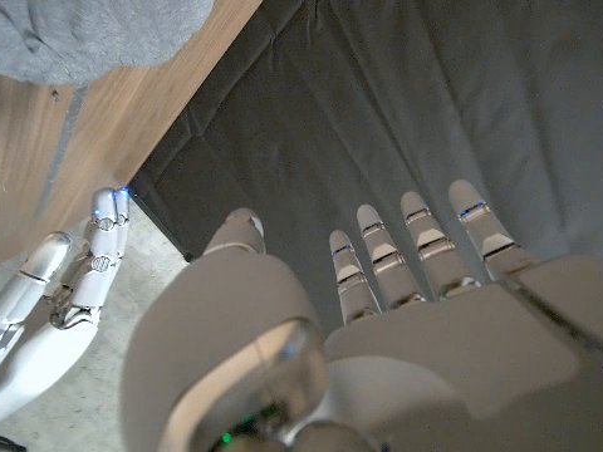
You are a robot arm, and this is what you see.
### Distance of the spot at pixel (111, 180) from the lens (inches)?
Roughly 30 inches.

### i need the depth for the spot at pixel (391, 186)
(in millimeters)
Close to 529 millimeters.

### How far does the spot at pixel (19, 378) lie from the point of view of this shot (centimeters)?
About 23 centimeters from the camera.

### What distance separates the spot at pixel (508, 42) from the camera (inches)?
It's about 14 inches away.

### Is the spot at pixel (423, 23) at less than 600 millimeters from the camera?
yep

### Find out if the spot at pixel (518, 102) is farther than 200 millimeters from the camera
yep

